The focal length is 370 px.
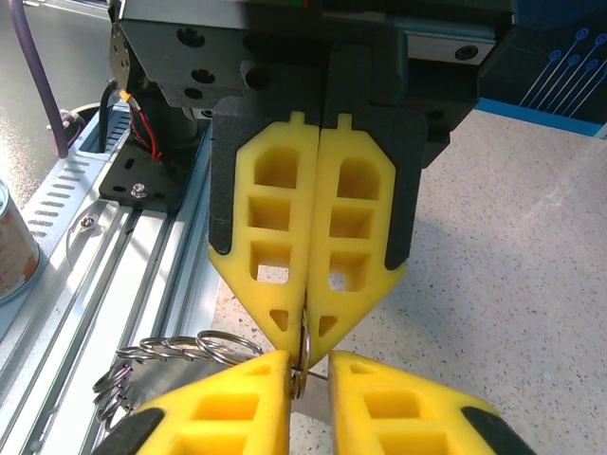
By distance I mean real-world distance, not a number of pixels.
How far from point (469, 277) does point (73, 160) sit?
39.8 centimetres

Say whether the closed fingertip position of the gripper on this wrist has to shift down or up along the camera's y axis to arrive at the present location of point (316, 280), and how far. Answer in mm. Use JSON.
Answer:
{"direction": "up", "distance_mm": 22}

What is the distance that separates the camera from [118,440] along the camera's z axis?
56 millimetres

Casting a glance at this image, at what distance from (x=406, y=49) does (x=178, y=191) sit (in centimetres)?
28.5

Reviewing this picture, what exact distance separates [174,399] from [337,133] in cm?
6.8

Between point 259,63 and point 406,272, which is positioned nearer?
point 259,63

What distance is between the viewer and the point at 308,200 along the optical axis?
93mm

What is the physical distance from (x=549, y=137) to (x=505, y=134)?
94mm

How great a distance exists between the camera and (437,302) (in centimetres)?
33.5

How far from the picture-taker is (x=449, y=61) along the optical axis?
0.11m

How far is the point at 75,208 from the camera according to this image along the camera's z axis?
31.3 cm

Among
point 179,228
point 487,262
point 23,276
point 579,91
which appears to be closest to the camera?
point 23,276

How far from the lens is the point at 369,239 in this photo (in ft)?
0.31

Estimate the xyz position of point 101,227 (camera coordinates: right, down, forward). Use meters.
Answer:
(-0.168, -0.003, 0.306)

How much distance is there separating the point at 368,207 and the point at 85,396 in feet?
0.75

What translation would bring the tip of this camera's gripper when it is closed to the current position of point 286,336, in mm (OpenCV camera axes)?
(-6, -8, 3)

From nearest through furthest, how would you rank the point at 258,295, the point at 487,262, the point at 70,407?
the point at 258,295 < the point at 70,407 < the point at 487,262

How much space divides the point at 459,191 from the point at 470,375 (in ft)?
0.78

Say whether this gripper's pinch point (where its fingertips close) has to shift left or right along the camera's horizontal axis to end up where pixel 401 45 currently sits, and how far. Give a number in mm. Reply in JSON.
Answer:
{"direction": "right", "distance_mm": 23}

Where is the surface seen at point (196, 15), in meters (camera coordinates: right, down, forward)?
(-0.026, -0.053, 0.090)

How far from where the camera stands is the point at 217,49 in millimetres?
96

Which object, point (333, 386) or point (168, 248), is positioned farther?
point (168, 248)

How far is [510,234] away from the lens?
423 millimetres

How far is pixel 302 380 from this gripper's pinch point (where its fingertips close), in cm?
0.6

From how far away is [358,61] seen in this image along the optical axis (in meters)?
0.09

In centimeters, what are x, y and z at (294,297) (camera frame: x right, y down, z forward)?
(-0.3, 1.7, 9.5)

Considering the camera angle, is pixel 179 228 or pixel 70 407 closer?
pixel 70 407
